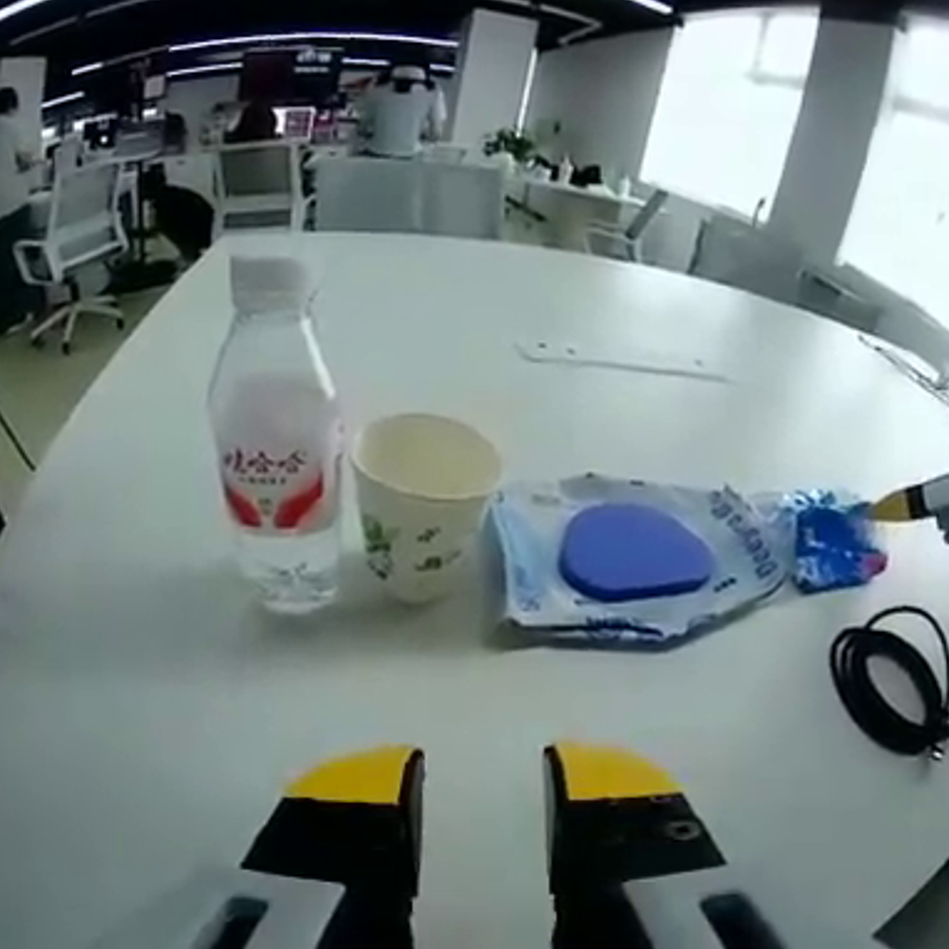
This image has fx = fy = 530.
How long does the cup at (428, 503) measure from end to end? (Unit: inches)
3.5
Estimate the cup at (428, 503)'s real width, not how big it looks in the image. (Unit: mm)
59
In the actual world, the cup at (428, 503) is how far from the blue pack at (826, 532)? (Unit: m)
0.333
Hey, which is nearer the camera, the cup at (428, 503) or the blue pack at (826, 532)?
cup
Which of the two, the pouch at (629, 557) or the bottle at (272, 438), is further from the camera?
pouch
